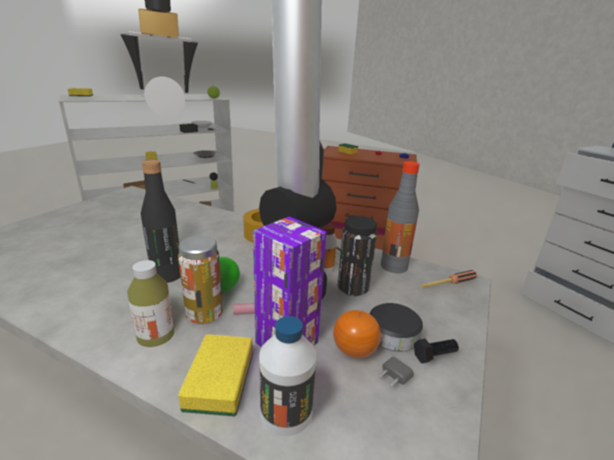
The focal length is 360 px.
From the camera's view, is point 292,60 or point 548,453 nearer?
point 292,60

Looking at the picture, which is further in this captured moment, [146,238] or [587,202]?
[587,202]

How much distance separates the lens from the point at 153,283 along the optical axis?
0.515m

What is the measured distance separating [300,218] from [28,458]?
3.741 ft

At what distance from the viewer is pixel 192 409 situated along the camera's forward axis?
1.451ft

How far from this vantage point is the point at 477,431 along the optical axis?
442mm

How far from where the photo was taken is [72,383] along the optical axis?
1272 millimetres

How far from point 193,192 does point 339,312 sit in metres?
1.672

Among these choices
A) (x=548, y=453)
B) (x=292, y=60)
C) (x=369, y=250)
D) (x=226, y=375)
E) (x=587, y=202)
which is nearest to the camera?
(x=226, y=375)

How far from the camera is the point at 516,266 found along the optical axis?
2176mm

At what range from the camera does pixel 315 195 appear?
1.944 ft

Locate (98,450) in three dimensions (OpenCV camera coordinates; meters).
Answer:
(-0.616, 0.652, 1.065)

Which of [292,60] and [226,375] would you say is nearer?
[226,375]

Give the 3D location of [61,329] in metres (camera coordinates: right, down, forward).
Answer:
(-0.389, 0.157, 0.569)

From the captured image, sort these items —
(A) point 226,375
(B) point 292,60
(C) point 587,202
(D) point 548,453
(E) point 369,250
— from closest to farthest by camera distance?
1. (A) point 226,375
2. (B) point 292,60
3. (E) point 369,250
4. (D) point 548,453
5. (C) point 587,202

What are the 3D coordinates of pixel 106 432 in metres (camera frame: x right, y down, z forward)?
(-0.621, 0.628, 1.115)

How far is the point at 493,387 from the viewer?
1.340m

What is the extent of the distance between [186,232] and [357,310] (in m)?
0.528

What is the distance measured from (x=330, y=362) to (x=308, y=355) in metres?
0.148

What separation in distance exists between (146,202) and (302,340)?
40.4cm

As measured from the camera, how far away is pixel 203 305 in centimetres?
57.3

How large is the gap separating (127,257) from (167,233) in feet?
0.601

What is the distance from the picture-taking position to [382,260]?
781 mm
